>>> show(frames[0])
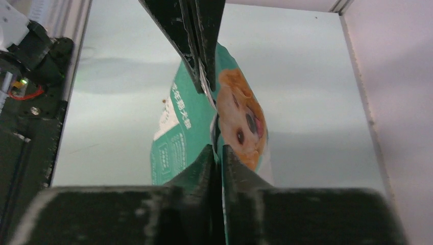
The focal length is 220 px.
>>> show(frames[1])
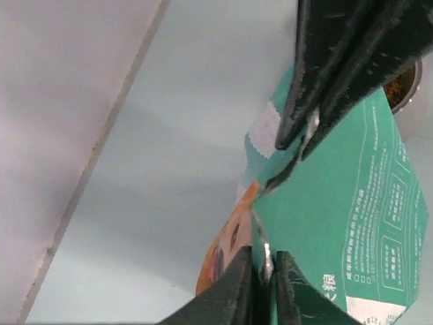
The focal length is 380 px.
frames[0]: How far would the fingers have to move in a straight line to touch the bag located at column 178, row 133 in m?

It measures 0.066 metres.

